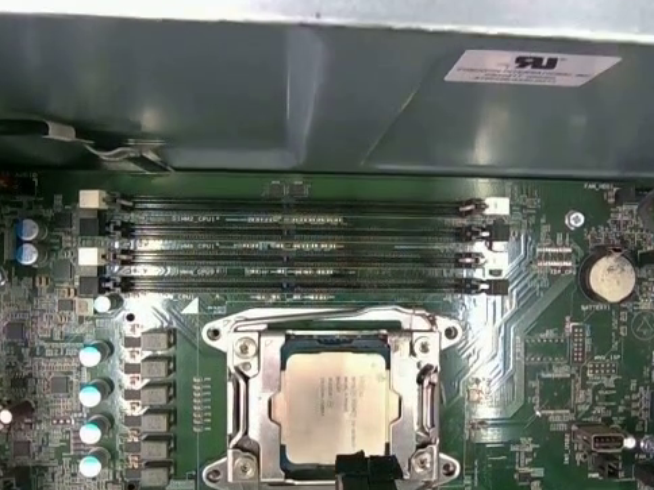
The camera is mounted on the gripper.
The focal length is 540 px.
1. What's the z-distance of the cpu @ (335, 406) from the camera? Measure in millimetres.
204 millimetres
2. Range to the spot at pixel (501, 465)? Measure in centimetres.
21.6 centimetres
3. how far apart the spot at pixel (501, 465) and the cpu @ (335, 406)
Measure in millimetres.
76 millimetres
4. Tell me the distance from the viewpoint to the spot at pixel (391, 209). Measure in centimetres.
21.5 centimetres
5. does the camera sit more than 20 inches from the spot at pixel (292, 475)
Nope
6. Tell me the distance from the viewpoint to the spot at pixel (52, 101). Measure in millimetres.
142 millimetres
